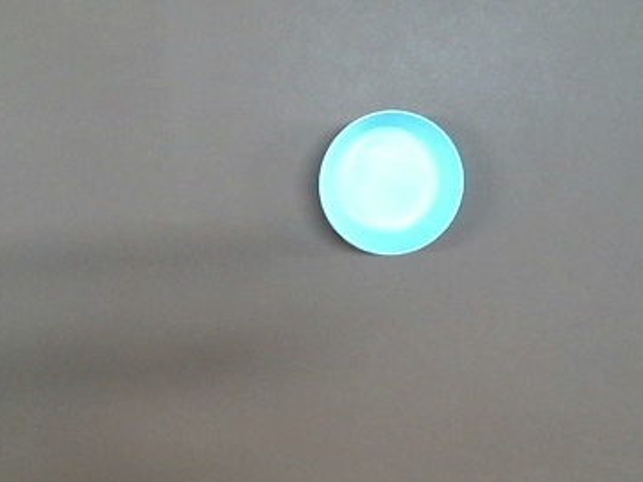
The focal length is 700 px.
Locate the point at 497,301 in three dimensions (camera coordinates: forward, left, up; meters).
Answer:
(0.639, -0.160, -0.056)

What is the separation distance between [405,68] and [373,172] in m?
0.093

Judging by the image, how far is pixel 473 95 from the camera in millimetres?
612

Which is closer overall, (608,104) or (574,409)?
(608,104)

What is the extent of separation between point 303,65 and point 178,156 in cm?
13.6

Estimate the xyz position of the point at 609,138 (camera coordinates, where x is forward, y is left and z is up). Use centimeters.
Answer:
(61.7, -25.1, 8.9)

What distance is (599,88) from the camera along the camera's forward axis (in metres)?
0.611

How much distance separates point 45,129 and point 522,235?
437 millimetres

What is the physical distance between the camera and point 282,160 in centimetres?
62.0

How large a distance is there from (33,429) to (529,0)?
60.0 cm

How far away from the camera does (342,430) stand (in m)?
0.656

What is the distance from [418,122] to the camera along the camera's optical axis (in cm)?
60.0

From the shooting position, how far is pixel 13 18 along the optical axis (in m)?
0.600

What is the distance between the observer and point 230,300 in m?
0.638

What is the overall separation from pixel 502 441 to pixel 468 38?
0.371m

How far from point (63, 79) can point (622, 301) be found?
1.771ft

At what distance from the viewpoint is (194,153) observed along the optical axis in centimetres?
61.8

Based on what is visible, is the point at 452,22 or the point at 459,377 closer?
the point at 452,22

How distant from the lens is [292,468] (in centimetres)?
66.1

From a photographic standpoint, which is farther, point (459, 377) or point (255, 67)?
point (459, 377)

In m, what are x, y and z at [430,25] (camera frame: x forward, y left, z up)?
(0.603, -0.093, 0.183)
